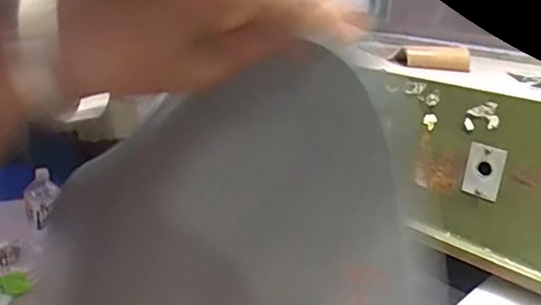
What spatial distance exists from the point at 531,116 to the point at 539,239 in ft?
0.657

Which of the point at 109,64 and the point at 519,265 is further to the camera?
the point at 519,265

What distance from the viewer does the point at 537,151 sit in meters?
0.792

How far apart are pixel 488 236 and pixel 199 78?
0.804m

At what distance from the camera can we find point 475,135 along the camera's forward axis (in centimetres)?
85.9

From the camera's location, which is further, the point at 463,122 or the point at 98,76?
the point at 463,122

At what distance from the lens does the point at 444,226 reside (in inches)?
36.61

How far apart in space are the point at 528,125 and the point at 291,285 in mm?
544

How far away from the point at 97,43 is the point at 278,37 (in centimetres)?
7.0

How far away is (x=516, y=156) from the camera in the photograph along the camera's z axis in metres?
0.821

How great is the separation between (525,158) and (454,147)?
0.384 ft

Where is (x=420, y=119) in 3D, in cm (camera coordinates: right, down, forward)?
(26.9, -6.0, 92.7)

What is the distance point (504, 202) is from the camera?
0.850m

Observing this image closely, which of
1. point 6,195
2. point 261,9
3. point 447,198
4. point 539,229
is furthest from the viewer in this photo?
point 6,195

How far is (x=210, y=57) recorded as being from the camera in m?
0.199

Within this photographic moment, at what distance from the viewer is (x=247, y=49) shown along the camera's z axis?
0.659 ft

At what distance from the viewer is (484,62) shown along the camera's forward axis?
3.796 feet

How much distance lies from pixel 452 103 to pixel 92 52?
775 mm

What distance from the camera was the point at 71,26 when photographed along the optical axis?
18.7 centimetres

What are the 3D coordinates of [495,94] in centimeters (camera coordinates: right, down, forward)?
(36.0, -9.3, 82.4)

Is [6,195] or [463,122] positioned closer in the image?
[463,122]

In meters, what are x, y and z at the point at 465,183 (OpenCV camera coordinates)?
(0.336, 0.053, 0.885)

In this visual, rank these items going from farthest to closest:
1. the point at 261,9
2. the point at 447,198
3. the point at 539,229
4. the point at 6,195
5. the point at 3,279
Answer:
the point at 6,195 > the point at 3,279 > the point at 447,198 > the point at 539,229 > the point at 261,9
